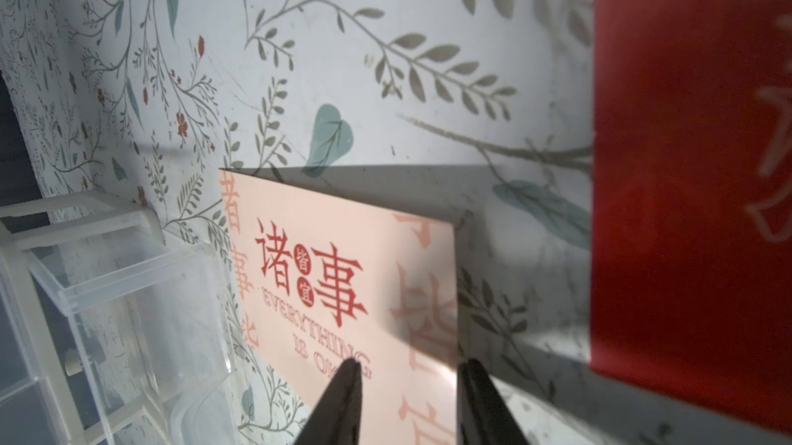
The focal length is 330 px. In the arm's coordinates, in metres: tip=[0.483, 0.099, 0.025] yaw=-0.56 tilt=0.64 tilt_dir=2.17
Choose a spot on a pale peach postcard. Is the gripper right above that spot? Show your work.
Pale peach postcard: pixel (347, 282)
Where the gripper would land: (436, 354)
Offset right in the picture ≈ -0.038 m
Offset up in the picture ≈ 0.012 m
Picture right, in the arm's axes = (cos(yaw), sin(yaw)) = (cos(-0.56), sin(-0.56)) = (0.847, -0.531)
Picture up, in the arm's axes = (-sin(yaw), cos(yaw)) = (0.531, 0.847)
Move = offset right × picture right + offset up × picture up = -0.038 × (0.847, -0.531) + 0.012 × (0.531, 0.847) = (-0.026, 0.030) m
New position = tip + move = (0.483, 0.099) + (-0.026, 0.030) = (0.457, 0.129) m
Length of the move = √((-0.026)² + 0.030²) = 0.040 m
Lined up (within 0.02 m)? 0.040 ≥ 0.02, so no
